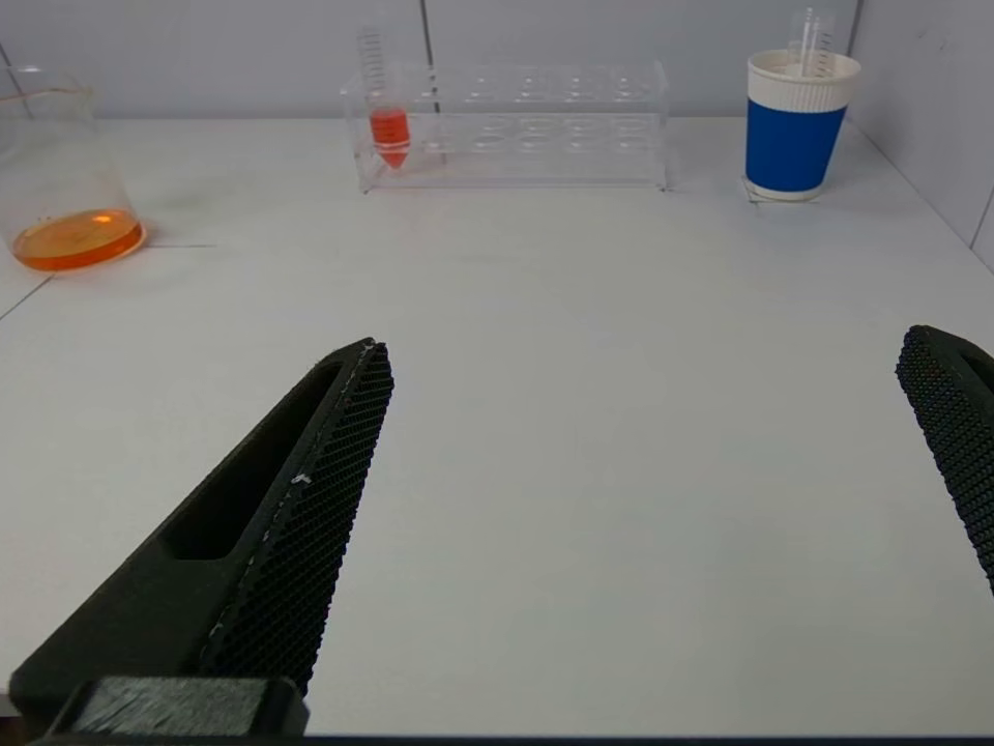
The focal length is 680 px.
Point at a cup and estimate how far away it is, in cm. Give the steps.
Pixel: (797, 102)
Edge pixels: (801, 200), (803, 75)
Size in pixels = sqrt((803 - 801)^2 + (200 - 75)^2) = 125 px
Physical size ≈ 8.9 cm
Distance from the camera = focal length * physical size / size in pixels = 680 * 8.9 / 125 = 48.4 cm
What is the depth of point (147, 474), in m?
0.29
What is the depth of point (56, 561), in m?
0.26
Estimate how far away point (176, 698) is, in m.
0.06
